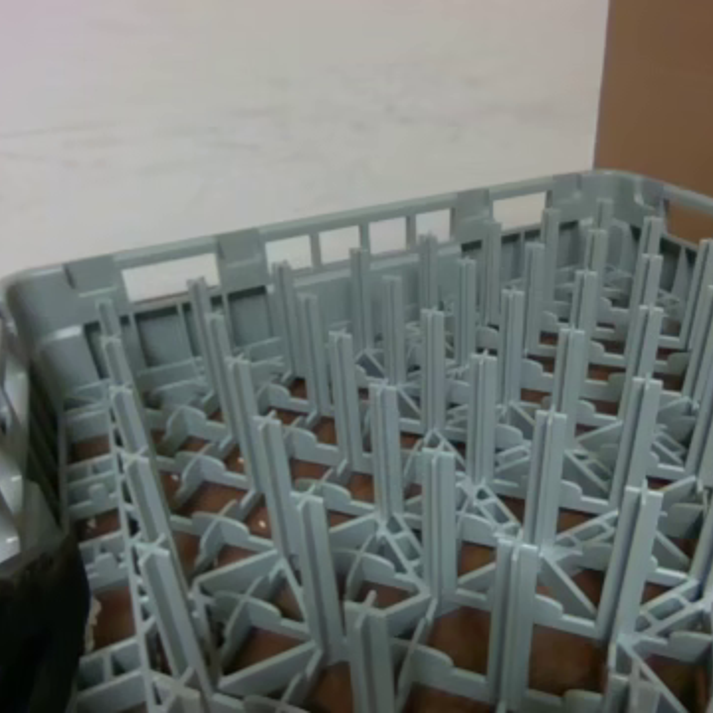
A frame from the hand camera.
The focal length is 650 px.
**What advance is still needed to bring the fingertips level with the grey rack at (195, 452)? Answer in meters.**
Around 0.251 meters.

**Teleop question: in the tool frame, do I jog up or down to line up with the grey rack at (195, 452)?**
Down.

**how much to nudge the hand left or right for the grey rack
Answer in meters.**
Left 0.136 meters.

